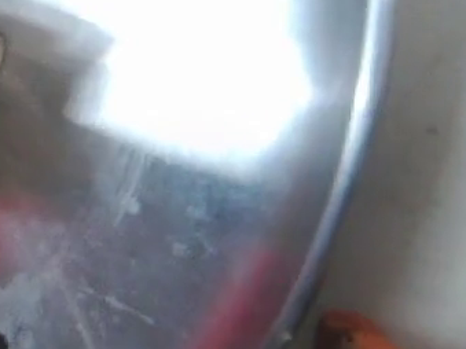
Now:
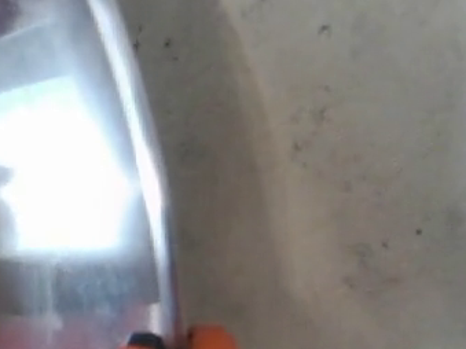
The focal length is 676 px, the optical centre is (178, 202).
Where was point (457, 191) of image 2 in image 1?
out of view
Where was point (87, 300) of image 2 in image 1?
moved
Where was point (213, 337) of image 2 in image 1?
on the gripper
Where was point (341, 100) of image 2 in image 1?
out of view
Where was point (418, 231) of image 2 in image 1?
out of view
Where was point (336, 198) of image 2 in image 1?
out of view
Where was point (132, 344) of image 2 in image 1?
on the gripper
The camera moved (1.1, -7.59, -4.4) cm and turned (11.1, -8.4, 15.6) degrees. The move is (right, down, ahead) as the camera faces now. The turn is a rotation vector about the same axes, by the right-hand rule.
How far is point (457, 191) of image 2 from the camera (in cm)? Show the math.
Match in image 1: out of view, so can't triangulate
Depth ≈ 13.3 cm
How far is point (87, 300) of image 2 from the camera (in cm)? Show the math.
Match in image 1: it moved, so can't triangulate
Depth ≈ 14.6 cm
